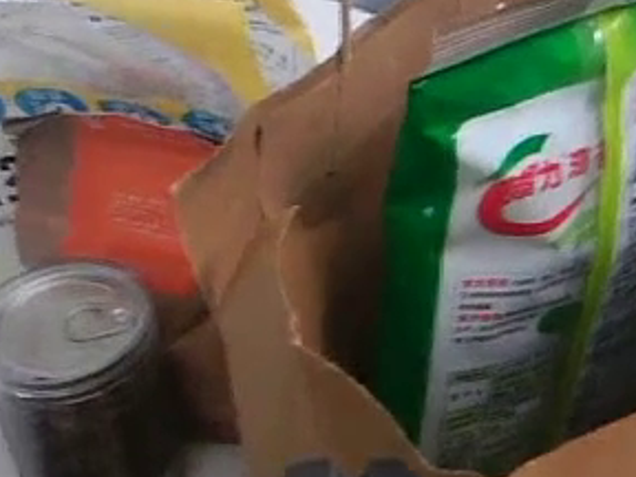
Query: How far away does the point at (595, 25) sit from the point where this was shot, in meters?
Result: 0.330 m
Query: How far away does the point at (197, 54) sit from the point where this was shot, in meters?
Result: 0.393 m
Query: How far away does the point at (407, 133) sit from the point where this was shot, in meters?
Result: 0.326 m
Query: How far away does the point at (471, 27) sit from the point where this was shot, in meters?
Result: 0.336 m
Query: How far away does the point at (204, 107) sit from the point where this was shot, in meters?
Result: 0.434 m
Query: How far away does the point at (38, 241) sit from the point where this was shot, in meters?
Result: 0.511 m
